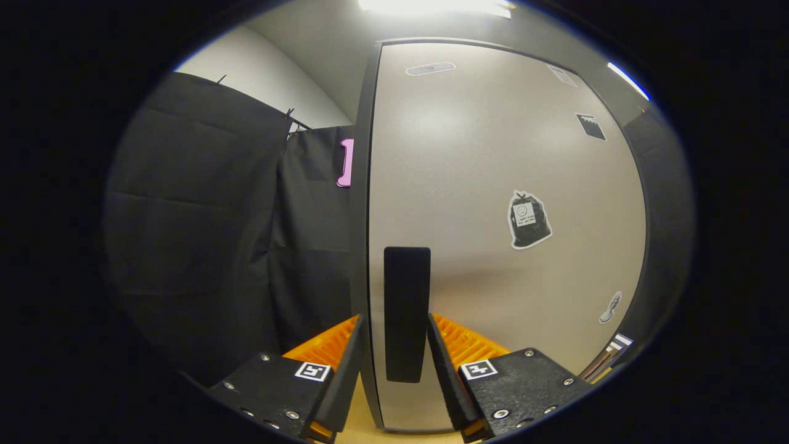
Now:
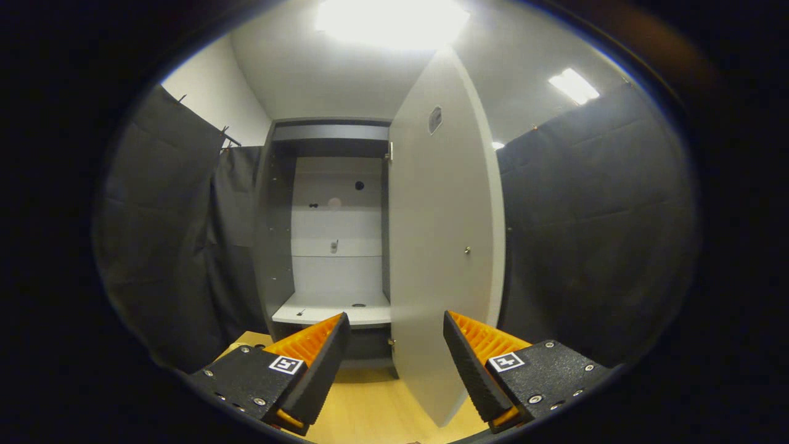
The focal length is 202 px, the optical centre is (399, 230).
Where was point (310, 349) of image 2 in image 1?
on the gripper
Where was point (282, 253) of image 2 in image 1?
hidden
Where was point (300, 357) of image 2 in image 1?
on the gripper
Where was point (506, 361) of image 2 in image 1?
on the gripper
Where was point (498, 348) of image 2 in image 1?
on the gripper
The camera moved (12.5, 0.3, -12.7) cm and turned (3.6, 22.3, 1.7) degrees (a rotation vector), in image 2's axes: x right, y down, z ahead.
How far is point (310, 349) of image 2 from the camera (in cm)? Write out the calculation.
In image 1: it moves with the camera, so can't triangulate
Depth by eye ≈ 8.9 cm
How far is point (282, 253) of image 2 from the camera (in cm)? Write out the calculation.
In image 1: hidden, so can't triangulate
Depth by eye ≈ 55.2 cm
